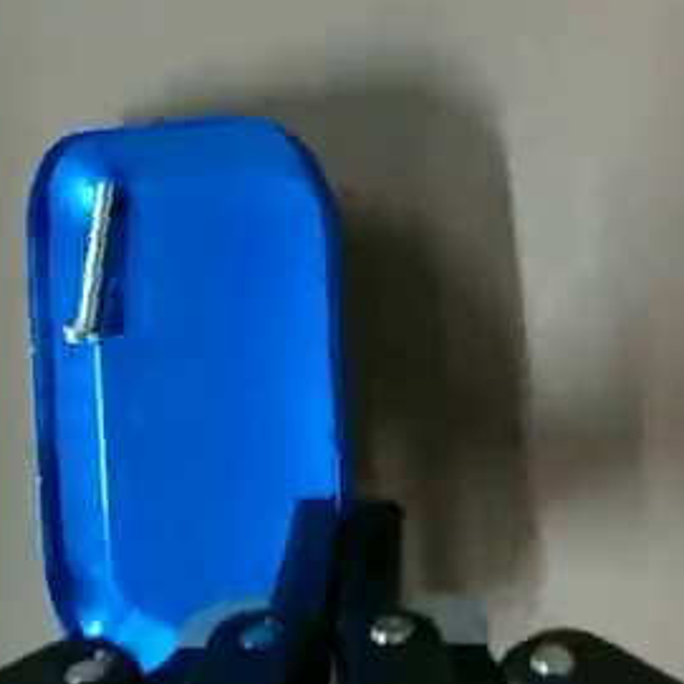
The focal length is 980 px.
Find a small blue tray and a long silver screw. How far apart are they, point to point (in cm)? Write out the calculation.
Small blue tray: pixel (190, 422), depth: about 16.8 cm
Long silver screw: pixel (84, 329), depth: about 16.7 cm
Gap in the image plane: about 2.4 cm
Depth gap = 16.8 - 16.7 = 0.1 cm
Straight-line distance = sqrt(gap in the image plane^2 + depth gap^2) = sqrt(2.4^2 + 0.1^2) = 2.4 cm
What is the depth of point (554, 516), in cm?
16.8
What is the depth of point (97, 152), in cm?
16.9
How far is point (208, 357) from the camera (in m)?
0.167
